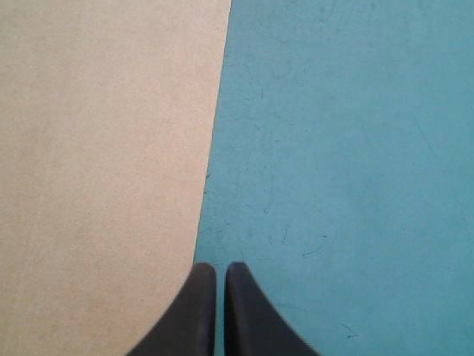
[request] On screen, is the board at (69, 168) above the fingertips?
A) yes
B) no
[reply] A) yes
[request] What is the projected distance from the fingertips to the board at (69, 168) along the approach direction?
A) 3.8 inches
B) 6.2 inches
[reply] B) 6.2 inches
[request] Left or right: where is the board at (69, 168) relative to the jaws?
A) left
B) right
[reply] A) left
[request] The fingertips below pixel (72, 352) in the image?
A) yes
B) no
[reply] B) no
